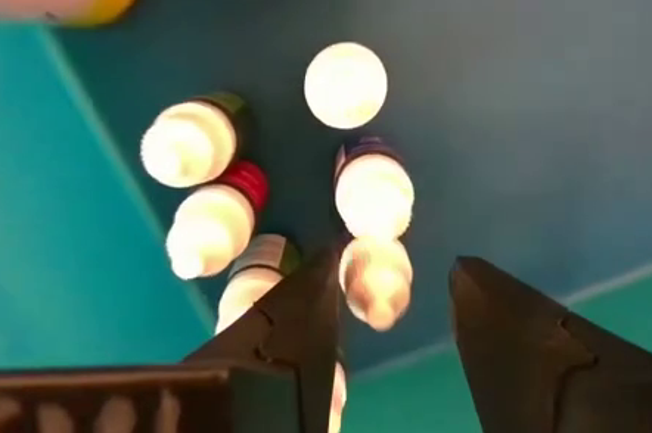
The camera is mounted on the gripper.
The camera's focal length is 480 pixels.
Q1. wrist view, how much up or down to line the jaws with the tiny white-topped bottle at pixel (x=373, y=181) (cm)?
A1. Up 2.1 centimeters.

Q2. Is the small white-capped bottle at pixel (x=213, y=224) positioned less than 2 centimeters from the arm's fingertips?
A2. No.

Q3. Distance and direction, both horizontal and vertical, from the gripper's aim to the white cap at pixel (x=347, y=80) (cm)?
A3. Left 1.2 centimeters / up 4.3 centimeters.

